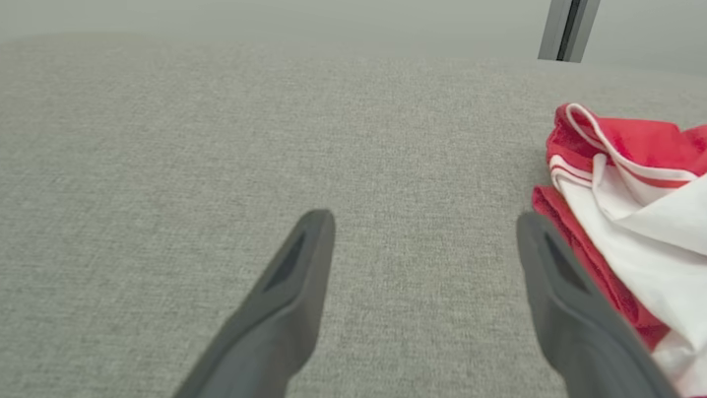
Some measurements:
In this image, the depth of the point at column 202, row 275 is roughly 20.3cm.
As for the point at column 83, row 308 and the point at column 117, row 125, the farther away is the point at column 117, row 125.
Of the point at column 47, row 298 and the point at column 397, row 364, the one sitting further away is the point at column 47, row 298.
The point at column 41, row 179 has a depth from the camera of 25.8cm.
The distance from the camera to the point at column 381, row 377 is 16.5cm.
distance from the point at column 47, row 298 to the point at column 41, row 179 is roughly 8.3cm
